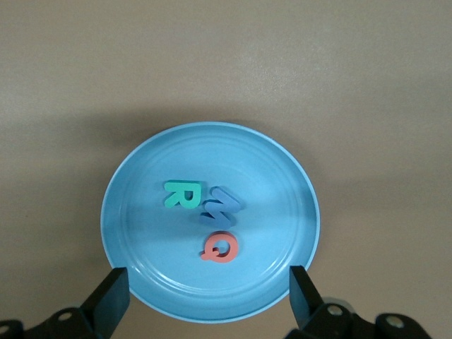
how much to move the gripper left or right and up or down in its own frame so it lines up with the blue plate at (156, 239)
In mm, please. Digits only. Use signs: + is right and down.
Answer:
(-58, 20)
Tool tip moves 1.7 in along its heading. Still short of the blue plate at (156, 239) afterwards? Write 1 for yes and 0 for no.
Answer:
1
